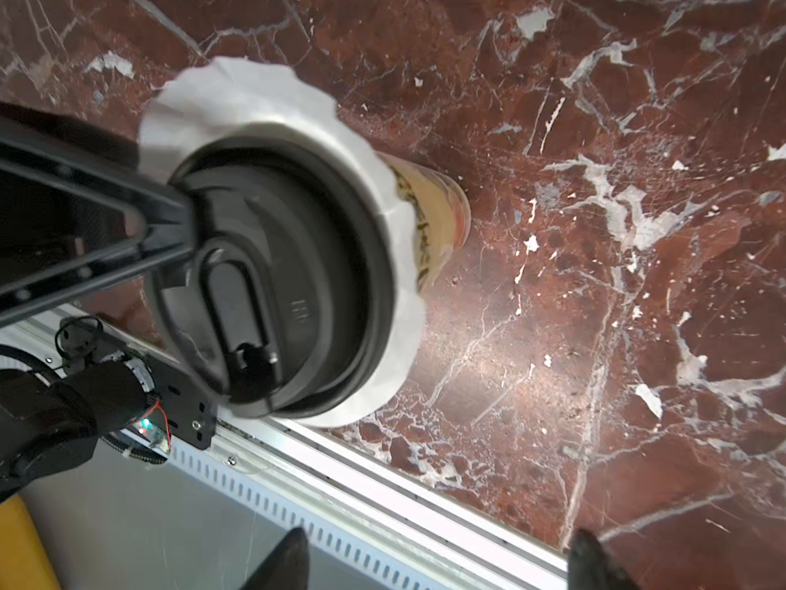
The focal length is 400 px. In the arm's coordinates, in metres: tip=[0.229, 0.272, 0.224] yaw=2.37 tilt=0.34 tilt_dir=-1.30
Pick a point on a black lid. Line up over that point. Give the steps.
Black lid: at (280, 280)
Spot straight below the gripper: (525, 305)
Gap right in the picture ≈ -0.056 m
Gap up in the picture ≈ 0.052 m
Picture right, in the arm's axes = (cos(yaw), sin(yaw)) = (cos(2.37), sin(2.37)) = (-0.717, 0.697)
Picture up, in the arm's axes = (-sin(yaw), cos(yaw)) = (-0.697, -0.717)
Move = gap right × picture right + gap up × picture up = -0.056 × (-0.717, 0.697) + 0.052 × (-0.697, -0.717) = (0.004, -0.076) m
Goal = tip + move = (0.229, 0.272) + (0.004, -0.076) = (0.233, 0.196) m
Distance to move = √(0.004² + (-0.076)²) = 0.076 m
Lined up already (within 0.02 m)? 0.076 ≥ 0.02, so no
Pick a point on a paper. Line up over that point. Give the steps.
Paper: at (274, 92)
Spot straight below the gripper: (525, 305)
Gap right in the picture ≈ -0.060 m
Gap up in the picture ≈ 0.101 m
Picture right, in the arm's axes = (cos(yaw), sin(yaw)) = (cos(2.37), sin(2.37)) = (-0.717, 0.697)
Picture up, in the arm's axes = (-sin(yaw), cos(yaw)) = (-0.697, -0.717)
Move = gap right × picture right + gap up × picture up = -0.060 × (-0.717, 0.697) + 0.101 × (-0.697, -0.717) = (-0.027, -0.114) m
Goal = tip + move = (0.229, 0.272) + (-0.027, -0.114) = (0.202, 0.158) m
Distance to move = √((-0.027)² + (-0.114)²) = 0.117 m
Lined up already (within 0.02 m)? 0.117 ≥ 0.02, so no
